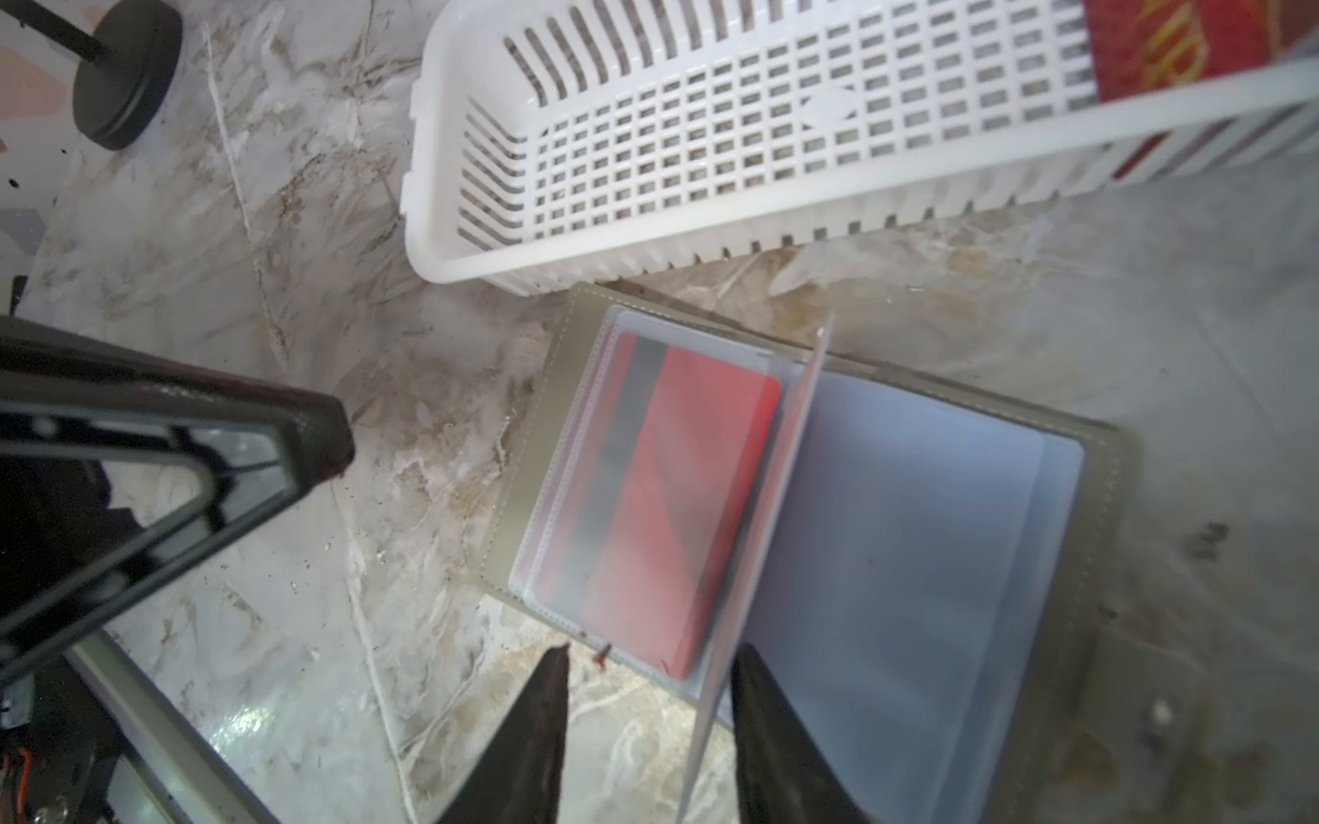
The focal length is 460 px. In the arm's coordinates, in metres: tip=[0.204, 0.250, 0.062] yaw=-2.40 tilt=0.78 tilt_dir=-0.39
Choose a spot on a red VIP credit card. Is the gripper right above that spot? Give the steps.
Red VIP credit card: pixel (639, 551)
Spot straight below the gripper: (707, 632)
Offset right in the image ≈ -0.020 m
Offset up in the image ≈ 0.020 m
Image right, in the arm's axes = (cos(yaw), sin(yaw)) = (cos(-2.40), sin(-2.40)) = (-0.737, -0.675)
Image up, in the arm's axes = (-sin(yaw), cos(yaw)) = (0.675, -0.737)
Move = offset right × image right + offset up × image up = -0.020 × (-0.737, -0.675) + 0.020 × (0.675, -0.737) = (0.028, -0.001) m
New position = tip + move = (0.204, 0.250) + (0.028, -0.001) = (0.232, 0.249) m
Distance to move = √(0.028² + (-0.001)²) = 0.028 m
Lined up (within 0.02 m)? 0.028 ≥ 0.02, so no
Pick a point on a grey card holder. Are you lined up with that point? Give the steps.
Grey card holder: pixel (922, 630)
Spot straight below the gripper: (707, 632)
Offset right in the image ≈ 0.055 m
Offset up in the image ≈ 0.002 m
Image right, in the arm's axes = (cos(yaw), sin(yaw)) = (cos(-2.40), sin(-2.40)) = (-0.737, -0.675)
Image up, in the arm's axes = (-sin(yaw), cos(yaw)) = (0.675, -0.737)
Move = offset right × image right + offset up × image up = 0.055 × (-0.737, -0.675) + 0.002 × (0.675, -0.737) = (-0.039, -0.039) m
New position = tip + move = (0.204, 0.250) + (-0.039, -0.039) = (0.165, 0.211) m
Distance to move = √((-0.039)² + (-0.039)²) = 0.055 m
Lined up (within 0.02 m)? 0.055 ≥ 0.02, so no
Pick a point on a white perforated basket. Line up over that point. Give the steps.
White perforated basket: pixel (639, 135)
Spot straight below the gripper: (707, 632)
Offset right in the image ≈ -0.023 m
Offset up in the image ≈ 0.162 m
Image right, in the arm's axes = (cos(yaw), sin(yaw)) = (cos(-2.40), sin(-2.40)) = (-0.737, -0.675)
Image up, in the arm's axes = (-sin(yaw), cos(yaw)) = (0.675, -0.737)
Move = offset right × image right + offset up × image up = -0.023 × (-0.737, -0.675) + 0.162 × (0.675, -0.737) = (0.126, -0.104) m
New position = tip + move = (0.204, 0.250) + (0.126, -0.104) = (0.330, 0.146) m
Distance to move = √(0.126² + (-0.104)²) = 0.163 m
Already lined up (within 0.02 m)? 0.163 ≥ 0.02, so no
